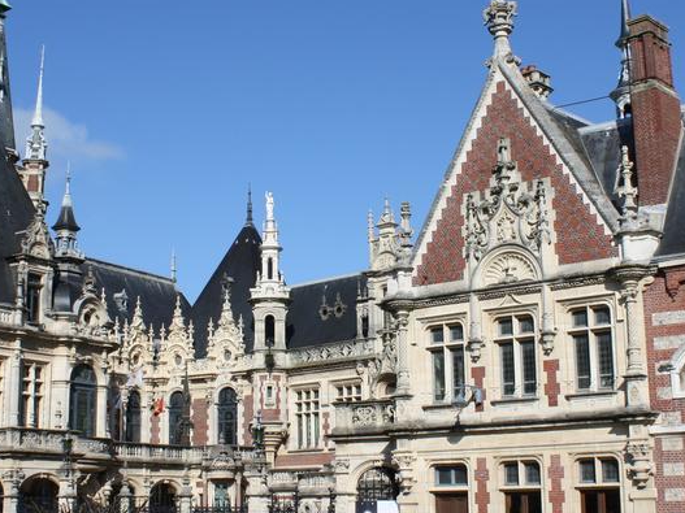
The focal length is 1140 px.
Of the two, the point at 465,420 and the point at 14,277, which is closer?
the point at 465,420

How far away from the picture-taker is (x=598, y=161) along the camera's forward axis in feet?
107

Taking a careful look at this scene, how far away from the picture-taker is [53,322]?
49.9m

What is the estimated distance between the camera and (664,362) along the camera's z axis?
27.5 metres

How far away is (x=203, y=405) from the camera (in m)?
58.1

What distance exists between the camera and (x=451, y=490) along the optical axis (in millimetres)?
30942

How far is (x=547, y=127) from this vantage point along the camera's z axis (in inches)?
1224

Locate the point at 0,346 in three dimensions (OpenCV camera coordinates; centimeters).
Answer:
(-1420, 373, 4703)

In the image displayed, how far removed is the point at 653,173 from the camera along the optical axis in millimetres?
30240

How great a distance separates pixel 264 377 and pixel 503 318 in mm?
27097

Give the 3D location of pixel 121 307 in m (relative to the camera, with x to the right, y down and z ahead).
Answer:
(-12.20, 2.80, 62.72)

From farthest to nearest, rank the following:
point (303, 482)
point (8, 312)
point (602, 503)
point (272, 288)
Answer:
1. point (272, 288)
2. point (8, 312)
3. point (303, 482)
4. point (602, 503)

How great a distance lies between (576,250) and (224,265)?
36273mm

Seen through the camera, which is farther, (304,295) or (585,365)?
(304,295)

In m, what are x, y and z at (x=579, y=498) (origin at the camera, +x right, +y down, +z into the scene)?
(5.90, 6.04, 28.60)

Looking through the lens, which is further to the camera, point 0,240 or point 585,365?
point 0,240

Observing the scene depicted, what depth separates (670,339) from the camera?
2768 cm

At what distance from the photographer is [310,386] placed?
55.3m

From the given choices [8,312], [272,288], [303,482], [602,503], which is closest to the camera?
[602,503]

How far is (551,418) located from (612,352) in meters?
2.28

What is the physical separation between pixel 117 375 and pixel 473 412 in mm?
30368

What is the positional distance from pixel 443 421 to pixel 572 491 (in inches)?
164

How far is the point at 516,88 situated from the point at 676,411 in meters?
10.1
